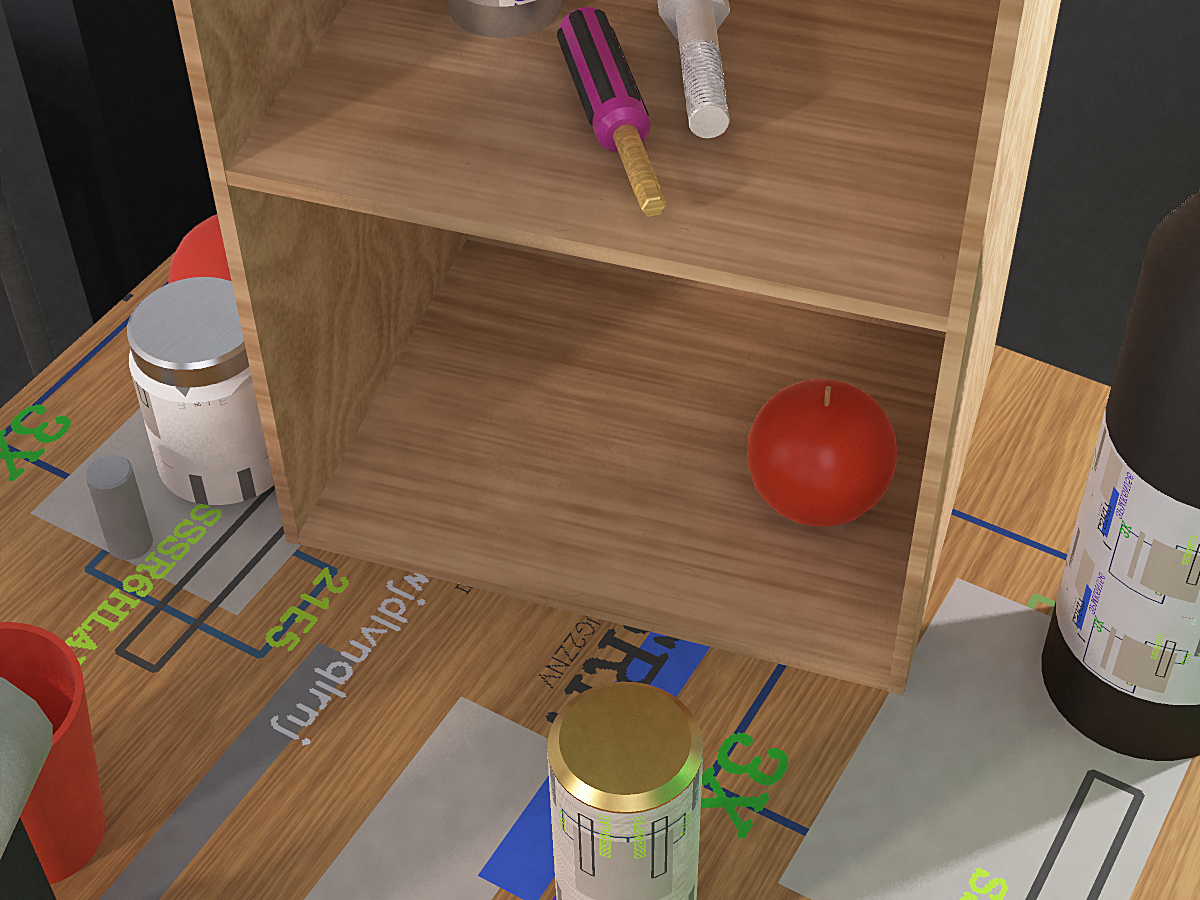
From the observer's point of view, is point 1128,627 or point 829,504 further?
point 829,504

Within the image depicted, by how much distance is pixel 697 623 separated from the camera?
83.2cm

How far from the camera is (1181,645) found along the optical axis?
0.73 m

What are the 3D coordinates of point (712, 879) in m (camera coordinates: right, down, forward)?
(0.045, 0.171, 0.752)

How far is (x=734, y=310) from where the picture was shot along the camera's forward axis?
3.182 feet

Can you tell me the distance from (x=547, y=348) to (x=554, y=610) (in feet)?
0.53

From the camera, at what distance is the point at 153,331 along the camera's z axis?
83.7 cm

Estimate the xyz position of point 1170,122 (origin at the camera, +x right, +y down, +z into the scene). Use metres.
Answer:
(0.757, -0.435, 2.504)

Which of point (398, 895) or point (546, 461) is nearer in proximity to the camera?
point (398, 895)

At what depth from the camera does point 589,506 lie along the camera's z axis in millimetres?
880

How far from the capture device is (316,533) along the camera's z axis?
871mm

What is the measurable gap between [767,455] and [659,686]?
11.3 cm

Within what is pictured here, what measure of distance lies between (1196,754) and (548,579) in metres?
0.29

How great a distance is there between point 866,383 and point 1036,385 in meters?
0.09

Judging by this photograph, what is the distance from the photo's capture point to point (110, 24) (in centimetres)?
183.3

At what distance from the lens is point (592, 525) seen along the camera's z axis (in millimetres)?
872
